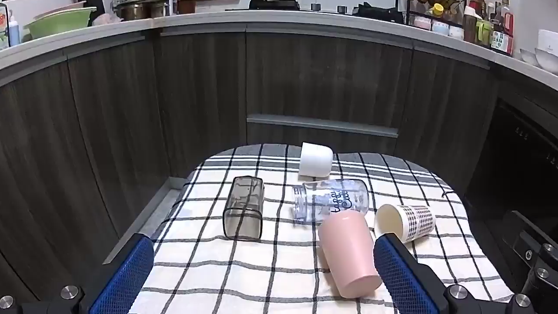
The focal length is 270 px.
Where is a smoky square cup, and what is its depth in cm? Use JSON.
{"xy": [245, 207], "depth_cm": 38.3}
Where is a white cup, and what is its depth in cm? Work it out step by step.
Position in the image: (315, 161)
Edge pixels: (299, 160), (332, 164)
Size in the image = sqrt((332 - 299)**2 + (164 - 160)**2) = 33 px
Actual size ~ 6.7 cm
Distance from the camera = focal length * actual size / size in the image = 270 * 6.7 / 33 = 54.8 cm
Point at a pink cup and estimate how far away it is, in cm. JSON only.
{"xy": [346, 259], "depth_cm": 30.6}
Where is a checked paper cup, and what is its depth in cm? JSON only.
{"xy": [406, 221], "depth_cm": 35.3}
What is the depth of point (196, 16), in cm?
83.7
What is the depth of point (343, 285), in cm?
29.0
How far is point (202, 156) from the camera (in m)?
1.160
